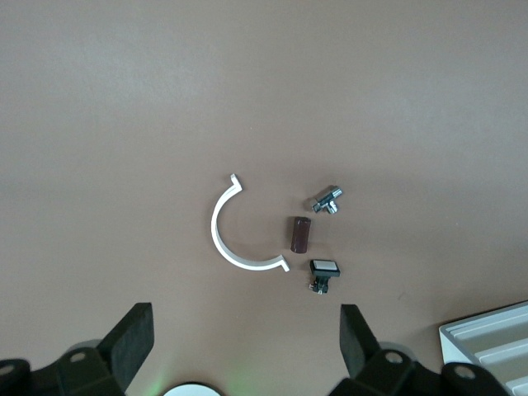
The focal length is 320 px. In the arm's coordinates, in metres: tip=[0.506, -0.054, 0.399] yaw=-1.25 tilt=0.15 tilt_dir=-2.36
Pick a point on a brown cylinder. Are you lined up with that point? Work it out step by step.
Brown cylinder: pixel (301, 223)
Going straight down, the gripper lands at: (245, 187)
Error right in the picture ≈ 0.095 m
Error up in the picture ≈ -0.062 m
Picture right, in the arm's axes = (cos(yaw), sin(yaw)) = (cos(-1.25), sin(-1.25)) = (0.315, -0.949)
Picture up, in the arm's axes = (-sin(yaw), cos(yaw)) = (0.949, 0.315)
Move = error right * picture right + error up * picture up = 0.095 * (0.315, -0.949) + (-0.062) * (0.949, 0.315) = (-0.029, -0.110) m
Target = tip + move = (0.506, -0.054) + (-0.029, -0.110) = (0.477, -0.164) m
Length of the move = sqrt((-0.029)^2 + (-0.110)^2) = 0.114 m
Lined up (within 0.02 m)? 0.114 >= 0.02, so no
